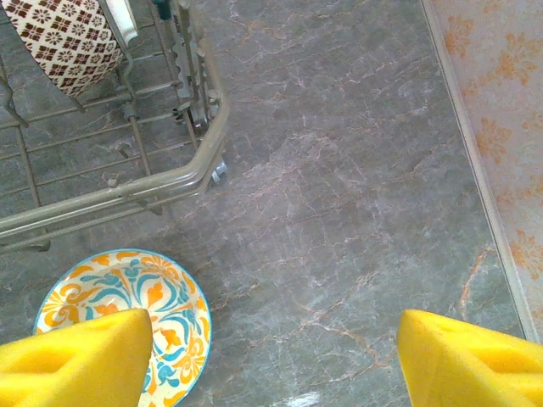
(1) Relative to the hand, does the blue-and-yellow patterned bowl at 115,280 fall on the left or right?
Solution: left
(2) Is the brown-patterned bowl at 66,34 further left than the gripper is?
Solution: yes
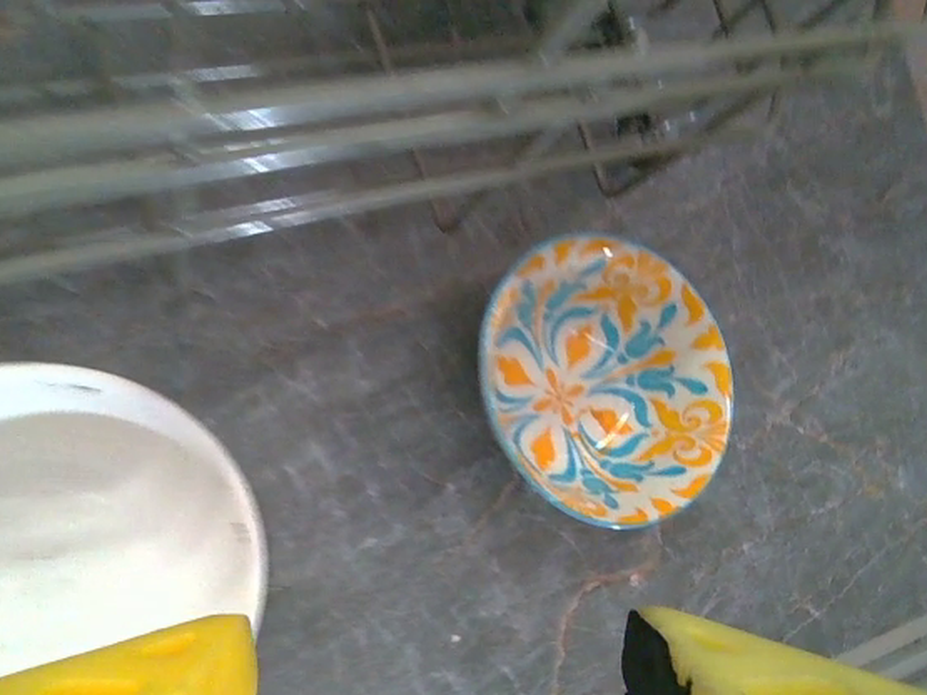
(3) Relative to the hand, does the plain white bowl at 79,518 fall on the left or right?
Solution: left
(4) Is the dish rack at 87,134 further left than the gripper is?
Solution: yes
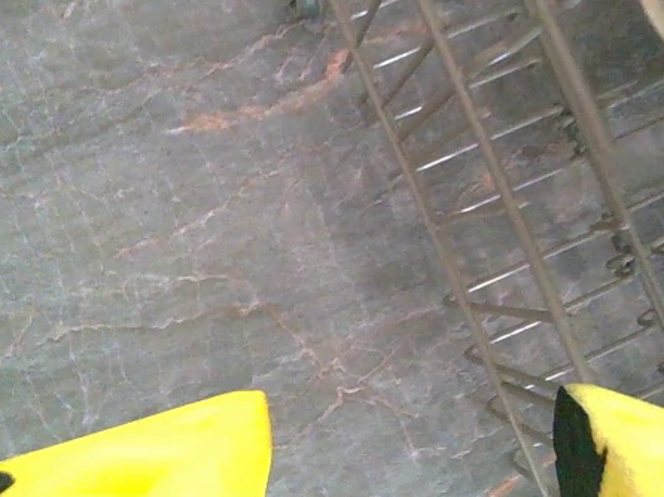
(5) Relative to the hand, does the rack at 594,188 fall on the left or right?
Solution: right
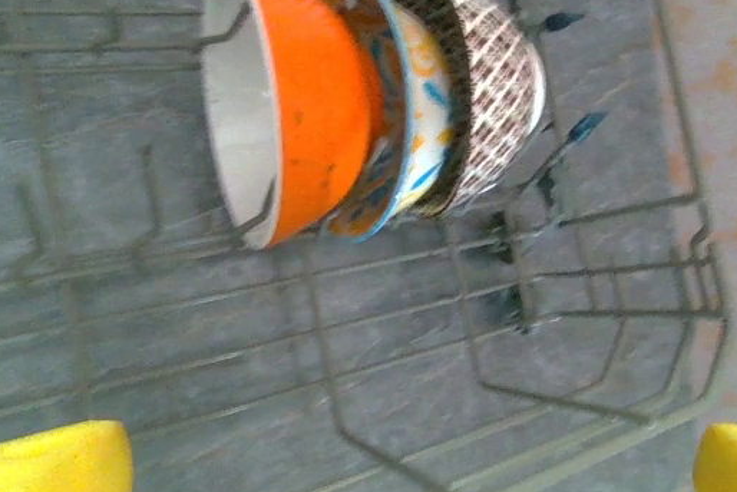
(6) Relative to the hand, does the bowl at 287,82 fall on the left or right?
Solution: left
